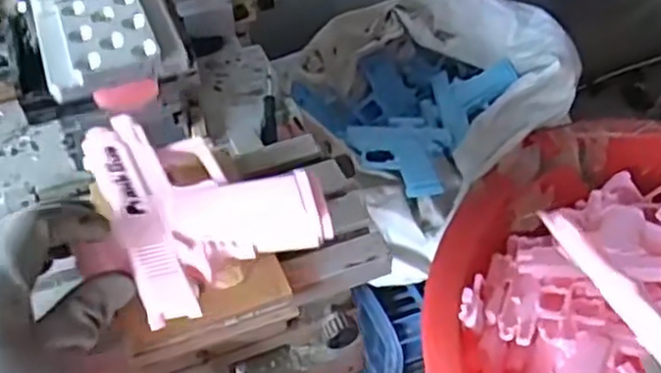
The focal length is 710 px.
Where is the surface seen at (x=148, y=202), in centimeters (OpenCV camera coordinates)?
(-9.6, 0.9, 37.3)

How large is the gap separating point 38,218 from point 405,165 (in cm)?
57.5

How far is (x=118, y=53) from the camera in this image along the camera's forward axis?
0.319m

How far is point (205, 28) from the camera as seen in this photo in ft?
2.455

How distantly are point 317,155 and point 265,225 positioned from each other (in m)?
0.126

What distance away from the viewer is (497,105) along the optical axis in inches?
32.66

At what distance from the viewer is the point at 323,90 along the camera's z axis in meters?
0.895

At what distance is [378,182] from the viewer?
85.4 centimetres

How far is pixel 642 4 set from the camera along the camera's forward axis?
6.761 feet

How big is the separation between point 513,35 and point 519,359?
1.313 feet

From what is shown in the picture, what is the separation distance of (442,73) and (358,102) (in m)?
0.122

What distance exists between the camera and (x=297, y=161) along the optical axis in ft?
1.573

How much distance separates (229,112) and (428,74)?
40.5 centimetres

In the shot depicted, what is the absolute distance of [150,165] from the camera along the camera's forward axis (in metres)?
0.392

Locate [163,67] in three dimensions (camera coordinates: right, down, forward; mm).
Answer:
(-76, -55, 323)

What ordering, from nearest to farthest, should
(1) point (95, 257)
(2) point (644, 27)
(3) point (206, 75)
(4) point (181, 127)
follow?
(1) point (95, 257), (4) point (181, 127), (3) point (206, 75), (2) point (644, 27)

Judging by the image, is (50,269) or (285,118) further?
(285,118)

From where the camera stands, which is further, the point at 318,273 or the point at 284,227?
the point at 318,273

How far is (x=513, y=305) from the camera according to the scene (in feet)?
2.395

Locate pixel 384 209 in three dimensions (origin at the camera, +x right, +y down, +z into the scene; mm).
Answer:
(63, 27, 818)

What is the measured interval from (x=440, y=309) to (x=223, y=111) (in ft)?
0.916

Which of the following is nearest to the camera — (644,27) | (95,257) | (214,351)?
(95,257)

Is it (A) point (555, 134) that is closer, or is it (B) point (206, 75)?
(B) point (206, 75)
